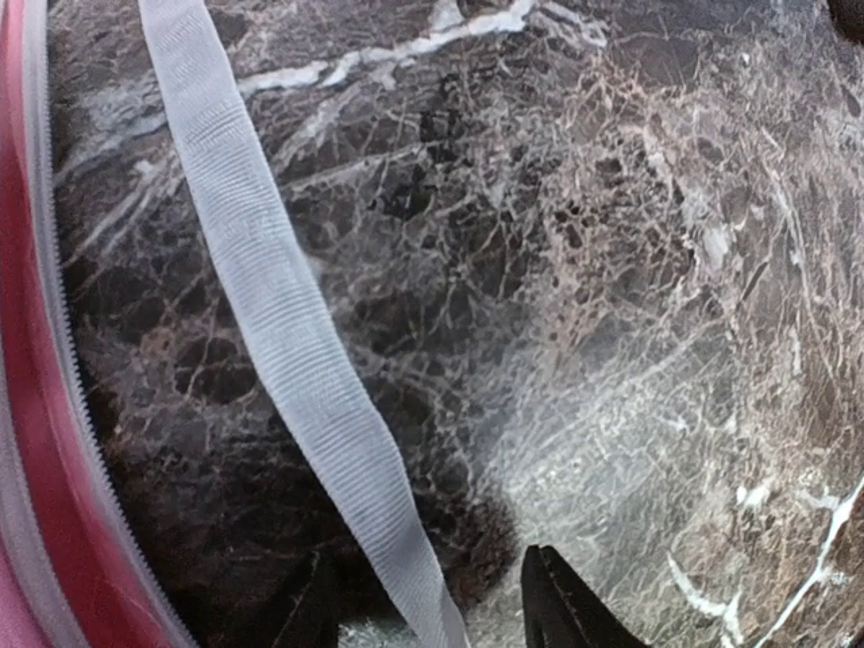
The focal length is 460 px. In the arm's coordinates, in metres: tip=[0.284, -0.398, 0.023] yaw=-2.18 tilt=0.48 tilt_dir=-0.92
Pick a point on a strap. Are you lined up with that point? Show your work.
Strap: pixel (313, 385)
Going straight down, the gripper lands at: (427, 559)
Offset right in the image ~ -0.023 m
Offset up in the image ~ 0.042 m
Image right, in the arm's axes = (cos(yaw), sin(yaw)) = (cos(-2.18), sin(-2.18)) = (-0.572, -0.820)
Image up, in the arm's axes = (-sin(yaw), cos(yaw)) = (0.820, -0.572)
Move = offset right * image right + offset up * image up = -0.023 * (-0.572, -0.820) + 0.042 * (0.820, -0.572) = (0.048, -0.005) m
New position = tip + move = (0.284, -0.398) + (0.048, -0.005) = (0.332, -0.403) m
Length of the move = sqrt(0.048**2 + (-0.005)**2) = 0.048 m
Lined up (within 0.02 m)? 0.048 >= 0.02, so no
